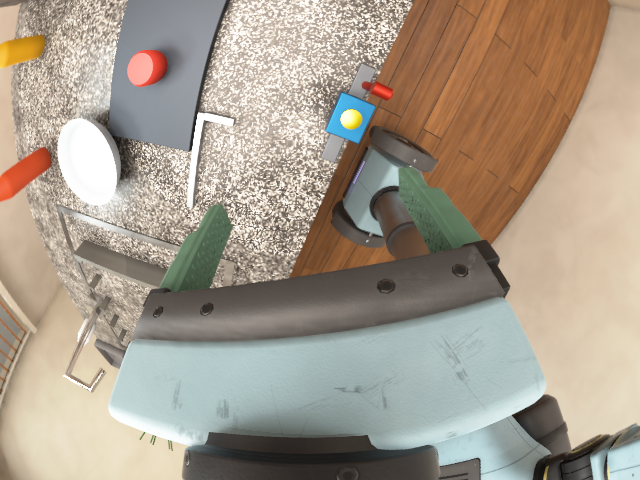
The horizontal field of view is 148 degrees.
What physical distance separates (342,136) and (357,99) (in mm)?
55

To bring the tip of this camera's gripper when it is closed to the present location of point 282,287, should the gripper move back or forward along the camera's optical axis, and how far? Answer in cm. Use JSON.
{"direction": "back", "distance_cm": 8.4}

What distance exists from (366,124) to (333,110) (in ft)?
0.157

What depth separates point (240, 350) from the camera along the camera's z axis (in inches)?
2.06

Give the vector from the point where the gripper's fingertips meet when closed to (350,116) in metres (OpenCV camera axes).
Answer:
(0.045, -0.132, 0.139)

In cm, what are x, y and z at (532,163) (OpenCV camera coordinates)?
(152.3, -54.8, 125.6)

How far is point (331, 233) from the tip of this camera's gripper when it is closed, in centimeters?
146.8

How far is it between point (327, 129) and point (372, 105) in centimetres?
6.9

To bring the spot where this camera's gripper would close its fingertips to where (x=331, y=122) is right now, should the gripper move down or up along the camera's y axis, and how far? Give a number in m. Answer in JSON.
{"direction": "up", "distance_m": 0.129}

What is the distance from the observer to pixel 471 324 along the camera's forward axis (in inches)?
1.77

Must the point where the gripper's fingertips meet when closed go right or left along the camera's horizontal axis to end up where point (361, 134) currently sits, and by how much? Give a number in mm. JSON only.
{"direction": "right", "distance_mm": 63}

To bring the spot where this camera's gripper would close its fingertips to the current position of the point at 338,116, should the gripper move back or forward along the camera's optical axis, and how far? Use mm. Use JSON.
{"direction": "forward", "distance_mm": 146}

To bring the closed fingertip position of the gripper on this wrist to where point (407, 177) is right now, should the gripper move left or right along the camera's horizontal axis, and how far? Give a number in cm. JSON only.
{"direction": "right", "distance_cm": 5.4}

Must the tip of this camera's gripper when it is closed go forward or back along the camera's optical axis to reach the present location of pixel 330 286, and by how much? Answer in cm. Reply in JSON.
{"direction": "back", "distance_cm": 8.7}

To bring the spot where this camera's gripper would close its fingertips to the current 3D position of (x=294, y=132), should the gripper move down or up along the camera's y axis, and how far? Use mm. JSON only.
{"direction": "up", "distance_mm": 138}

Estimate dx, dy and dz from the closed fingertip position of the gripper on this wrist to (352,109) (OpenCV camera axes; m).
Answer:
(0.048, -0.141, 0.136)

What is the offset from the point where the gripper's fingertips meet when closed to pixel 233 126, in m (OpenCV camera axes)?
(-0.127, -0.149, 0.189)

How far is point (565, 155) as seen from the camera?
3.551 ft

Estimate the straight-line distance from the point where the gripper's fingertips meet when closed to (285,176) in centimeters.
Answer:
26.5

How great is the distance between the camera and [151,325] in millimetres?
63
